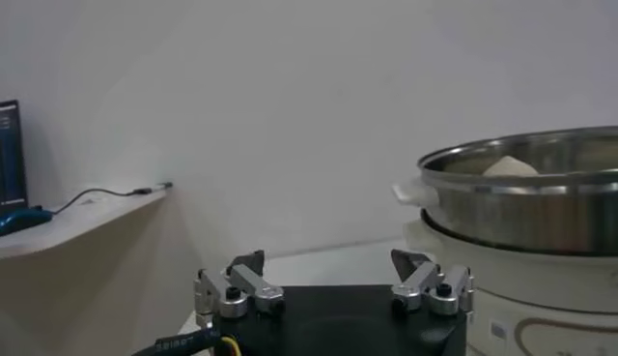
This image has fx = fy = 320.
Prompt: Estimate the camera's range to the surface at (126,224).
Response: 30.4 in

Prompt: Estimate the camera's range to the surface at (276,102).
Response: 27.9 in

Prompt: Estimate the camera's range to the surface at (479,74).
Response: 26.7 in

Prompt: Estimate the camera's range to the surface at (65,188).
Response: 30.1 in

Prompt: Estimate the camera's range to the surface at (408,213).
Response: 29.1 in

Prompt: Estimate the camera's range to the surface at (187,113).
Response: 28.4 in

